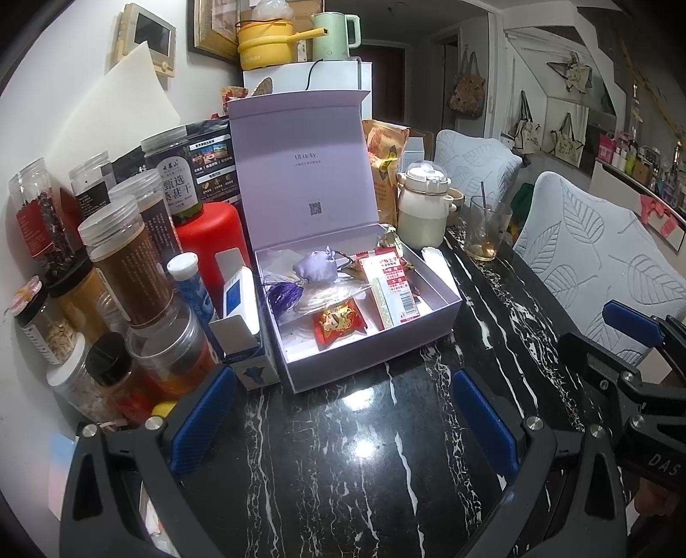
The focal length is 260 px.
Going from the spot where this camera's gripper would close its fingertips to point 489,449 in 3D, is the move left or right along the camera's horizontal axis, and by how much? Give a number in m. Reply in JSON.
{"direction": "right", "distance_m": 0.052}

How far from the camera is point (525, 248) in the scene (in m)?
0.496

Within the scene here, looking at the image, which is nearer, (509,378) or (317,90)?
(509,378)

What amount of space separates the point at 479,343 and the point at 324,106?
441 millimetres

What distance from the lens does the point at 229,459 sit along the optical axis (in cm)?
21.2

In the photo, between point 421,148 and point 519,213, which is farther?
point 519,213

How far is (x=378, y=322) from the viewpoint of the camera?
0.352m

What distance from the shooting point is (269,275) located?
0.379 meters

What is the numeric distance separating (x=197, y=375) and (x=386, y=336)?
7.90 inches

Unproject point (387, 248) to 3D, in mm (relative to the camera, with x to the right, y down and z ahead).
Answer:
(66, -59, 367)

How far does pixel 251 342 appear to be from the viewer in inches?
9.07

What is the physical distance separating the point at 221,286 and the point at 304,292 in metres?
0.106

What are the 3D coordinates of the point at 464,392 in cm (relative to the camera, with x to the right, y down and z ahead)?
(5.0, 4.2, 9.4)

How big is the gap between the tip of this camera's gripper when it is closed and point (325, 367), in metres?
0.144

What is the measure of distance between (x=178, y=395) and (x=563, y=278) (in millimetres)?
669

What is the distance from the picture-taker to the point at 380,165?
0.429m

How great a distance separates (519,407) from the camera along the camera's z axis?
0.239 meters

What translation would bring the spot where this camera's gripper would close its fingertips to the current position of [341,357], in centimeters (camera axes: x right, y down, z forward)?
(0.1, 3.4, 13.6)

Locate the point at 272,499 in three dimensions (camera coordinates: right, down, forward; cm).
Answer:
(-6.5, 19.6, 18.3)

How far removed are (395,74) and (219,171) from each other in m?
3.894

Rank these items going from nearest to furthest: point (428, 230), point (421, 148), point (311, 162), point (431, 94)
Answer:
point (311, 162) < point (428, 230) < point (421, 148) < point (431, 94)

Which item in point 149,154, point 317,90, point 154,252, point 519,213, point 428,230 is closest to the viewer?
point 154,252

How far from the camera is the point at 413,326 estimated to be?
0.286 meters

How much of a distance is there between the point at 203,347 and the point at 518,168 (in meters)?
0.738

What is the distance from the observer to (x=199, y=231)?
26.6 cm

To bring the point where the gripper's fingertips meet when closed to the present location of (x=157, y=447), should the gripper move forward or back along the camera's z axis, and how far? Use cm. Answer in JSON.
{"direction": "back", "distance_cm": 7.9}

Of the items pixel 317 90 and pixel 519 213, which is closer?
pixel 317 90
